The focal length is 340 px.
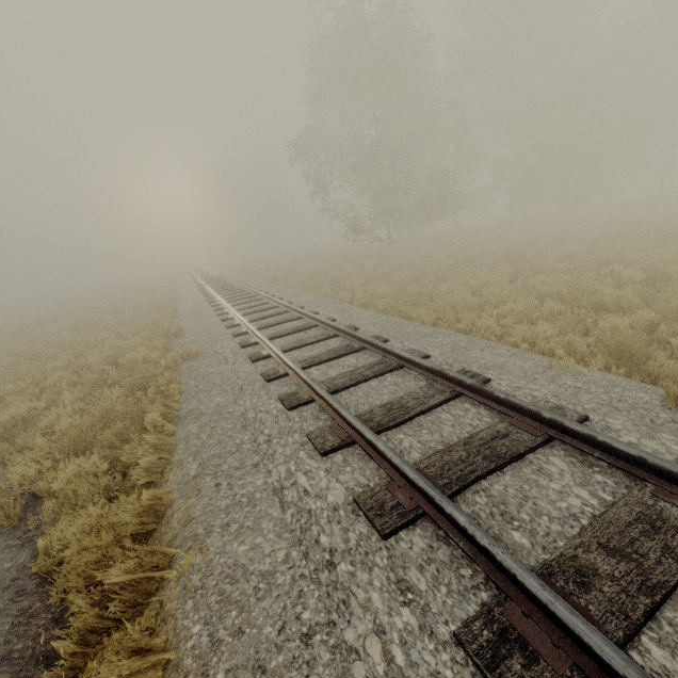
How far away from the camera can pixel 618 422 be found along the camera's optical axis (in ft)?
11.1

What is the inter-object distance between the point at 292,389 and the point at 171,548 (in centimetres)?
261

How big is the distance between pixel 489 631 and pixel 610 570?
86cm

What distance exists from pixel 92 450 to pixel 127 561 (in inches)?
113

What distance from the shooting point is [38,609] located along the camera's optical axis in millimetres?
3334

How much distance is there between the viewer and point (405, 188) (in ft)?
79.3

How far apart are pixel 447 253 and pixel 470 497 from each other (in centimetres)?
1813

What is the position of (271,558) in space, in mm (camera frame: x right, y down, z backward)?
(-553, 1793, -2785)

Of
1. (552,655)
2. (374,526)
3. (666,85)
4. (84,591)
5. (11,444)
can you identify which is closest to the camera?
(552,655)

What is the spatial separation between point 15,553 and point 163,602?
2.82 m

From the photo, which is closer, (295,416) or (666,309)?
(295,416)

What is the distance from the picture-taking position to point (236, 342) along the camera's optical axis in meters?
8.55

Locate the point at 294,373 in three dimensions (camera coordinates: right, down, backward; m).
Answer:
(-0.75, 0.59, -5.77)

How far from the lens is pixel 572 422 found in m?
3.14

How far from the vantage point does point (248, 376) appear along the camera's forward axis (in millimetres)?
6279

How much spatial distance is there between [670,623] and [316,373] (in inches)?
183

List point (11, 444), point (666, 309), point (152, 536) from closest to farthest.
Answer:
1. point (152, 536)
2. point (666, 309)
3. point (11, 444)

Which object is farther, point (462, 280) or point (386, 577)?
point (462, 280)

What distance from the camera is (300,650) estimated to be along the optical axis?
213cm

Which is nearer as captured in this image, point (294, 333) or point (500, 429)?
point (500, 429)

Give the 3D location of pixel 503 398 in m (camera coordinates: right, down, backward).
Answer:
(1.81, 0.65, -3.74)

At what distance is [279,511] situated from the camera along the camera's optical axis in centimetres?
325

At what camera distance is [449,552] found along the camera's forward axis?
2418mm
